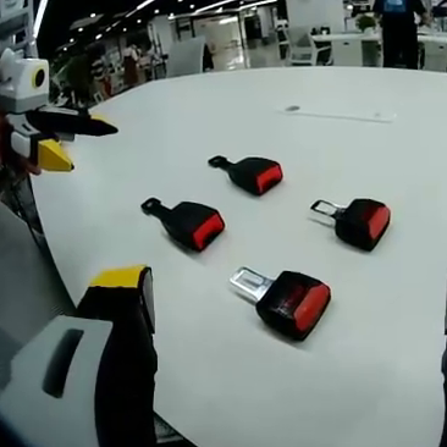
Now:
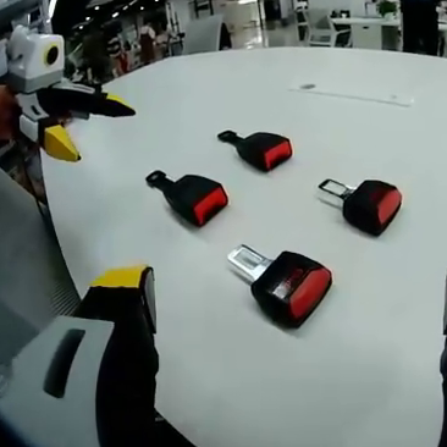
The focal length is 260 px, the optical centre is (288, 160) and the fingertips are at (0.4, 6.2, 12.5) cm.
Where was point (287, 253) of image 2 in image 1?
[287, 272]
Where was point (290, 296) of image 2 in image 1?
[293, 312]
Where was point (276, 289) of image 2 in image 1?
[280, 306]
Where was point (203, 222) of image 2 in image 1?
[202, 248]
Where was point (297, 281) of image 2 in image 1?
[299, 298]
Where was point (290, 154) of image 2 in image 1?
[280, 177]
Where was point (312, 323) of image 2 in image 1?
[314, 336]
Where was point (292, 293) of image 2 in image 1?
[295, 309]
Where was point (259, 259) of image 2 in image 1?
[260, 280]
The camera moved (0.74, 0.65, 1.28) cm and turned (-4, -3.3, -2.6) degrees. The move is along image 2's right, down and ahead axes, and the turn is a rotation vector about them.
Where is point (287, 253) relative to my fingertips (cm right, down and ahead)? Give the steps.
Same point in image 1: (287, 272)
Lens distortion: too large to triangulate
Estimated depth ≈ 19.8 cm
Right of the camera ≈ -0.1 cm
Down from the camera ≈ 7.4 cm
From the fingertips = (right, down, depth) − fingertips = (-0.1, 7.4, 19.8) − (0.4, 6.2, 12.5) = (-0.5, 1.2, 7.3) cm
Between the fingers? no
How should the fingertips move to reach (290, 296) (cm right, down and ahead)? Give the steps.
Same point in image 1: (293, 312)
Lens distortion: significant, but it mostly cancels in the depth
Without the rotation = (293, 312) rotated by (4, 3.3, 2.6) degrees = (301, 289)
Parallax in x = 301 − 290 = 11 px
Pixels from centre = 301 − 288 = 13 px
Depth = (focal length × move right − pixels from centre × move ahead) ÷ parallax = (260 × 0.74 − 13 × 1.28) ÷ 11 = (192.4 − 16.64) ÷ 11 = 175.76 ÷ 11 = 16.0 cm
Right of the camera ≈ 0.1 cm
Down from the camera ≈ 9.3 cm
From the fingertips = (right, down, depth) − fingertips = (0.1, 9.3, 16.0) − (0.4, 6.2, 12.5) = (-0.3, 3.1, 3.5) cm
Between the fingers? no
